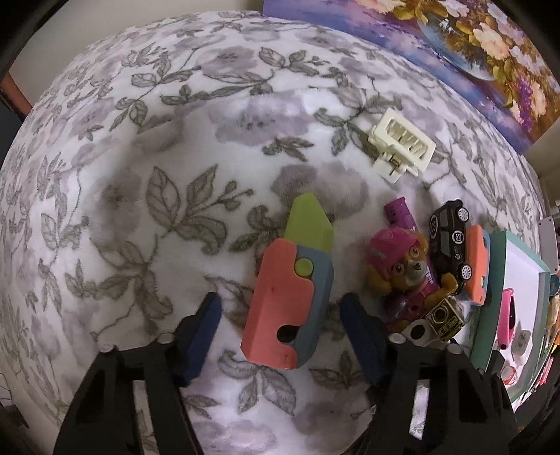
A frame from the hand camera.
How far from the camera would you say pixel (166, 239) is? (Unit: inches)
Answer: About 5.0 inches.
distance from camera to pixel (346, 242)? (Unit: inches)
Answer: About 5.4 inches.
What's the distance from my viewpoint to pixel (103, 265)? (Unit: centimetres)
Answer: Approximately 11.9 centimetres.
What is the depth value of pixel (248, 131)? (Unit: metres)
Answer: I'd estimate 0.146 metres.
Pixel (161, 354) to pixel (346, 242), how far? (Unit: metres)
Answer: My estimate is 0.122 metres.
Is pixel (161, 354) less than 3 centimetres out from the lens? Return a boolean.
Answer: False
